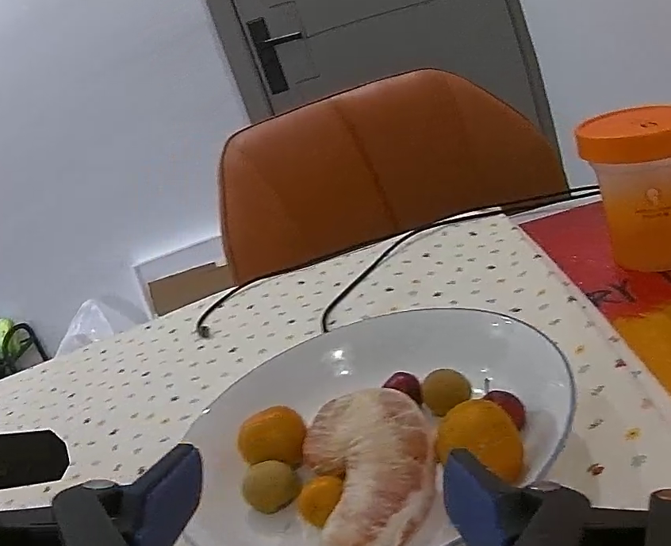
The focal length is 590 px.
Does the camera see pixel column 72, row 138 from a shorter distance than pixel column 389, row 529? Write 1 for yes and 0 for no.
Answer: 0
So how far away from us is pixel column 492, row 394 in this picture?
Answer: Pixel column 492, row 394 sits about 27.4 cm away.
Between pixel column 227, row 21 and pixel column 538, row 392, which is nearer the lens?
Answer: Pixel column 538, row 392 is nearer.
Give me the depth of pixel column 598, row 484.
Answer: Roughly 23.2 cm.
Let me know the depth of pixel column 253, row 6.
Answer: Its depth is about 159.8 cm.
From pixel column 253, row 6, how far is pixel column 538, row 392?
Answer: Estimated: 160.0 cm.
